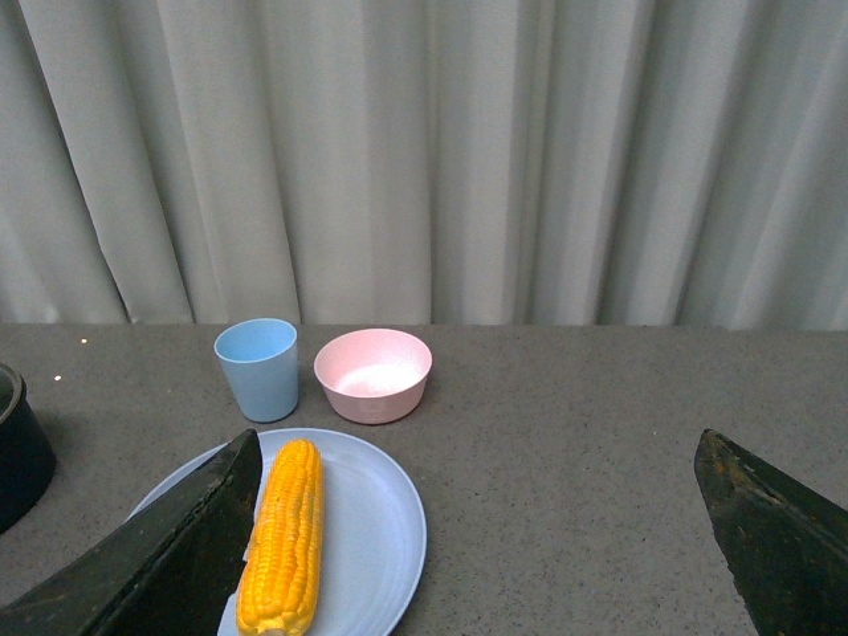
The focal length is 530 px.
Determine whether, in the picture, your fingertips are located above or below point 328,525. above
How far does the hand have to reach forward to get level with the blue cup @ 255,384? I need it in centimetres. 32.3 centimetres
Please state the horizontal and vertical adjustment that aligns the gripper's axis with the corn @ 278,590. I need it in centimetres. 9.6 centimetres to the left / 22.7 centimetres down
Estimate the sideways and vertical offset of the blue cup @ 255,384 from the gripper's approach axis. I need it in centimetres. 16.8 centimetres to the left / 22.7 centimetres down
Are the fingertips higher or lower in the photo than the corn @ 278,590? higher
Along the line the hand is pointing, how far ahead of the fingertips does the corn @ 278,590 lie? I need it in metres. 0.117 metres
